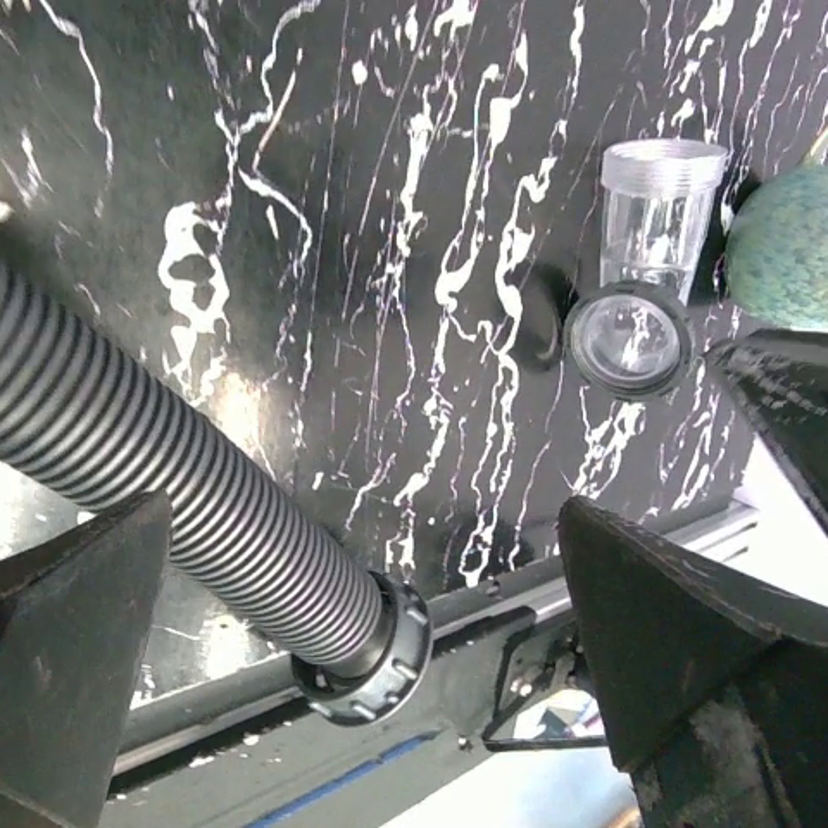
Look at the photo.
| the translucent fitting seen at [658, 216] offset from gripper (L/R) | Right: 143 mm. |
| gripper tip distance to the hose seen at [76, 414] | 95 mm. |
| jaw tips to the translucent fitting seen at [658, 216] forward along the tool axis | 212 mm. |
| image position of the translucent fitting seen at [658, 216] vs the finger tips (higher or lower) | Higher. |
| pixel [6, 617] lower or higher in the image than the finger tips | Lower. |
